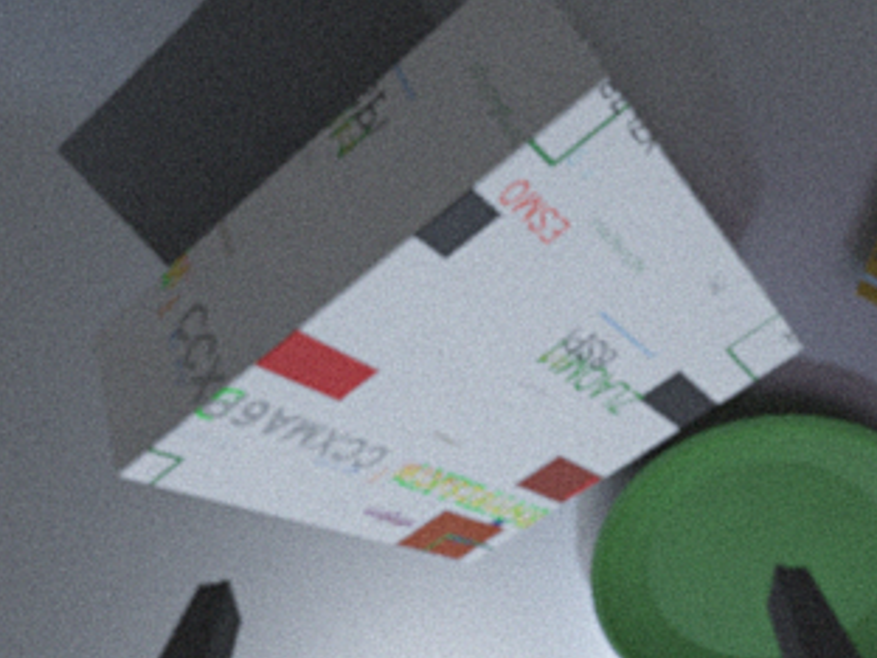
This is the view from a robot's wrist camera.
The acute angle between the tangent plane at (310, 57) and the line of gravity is 90 deg.
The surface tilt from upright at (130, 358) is 41 deg.
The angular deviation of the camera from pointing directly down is 21 deg.
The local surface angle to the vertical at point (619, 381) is 49 deg.
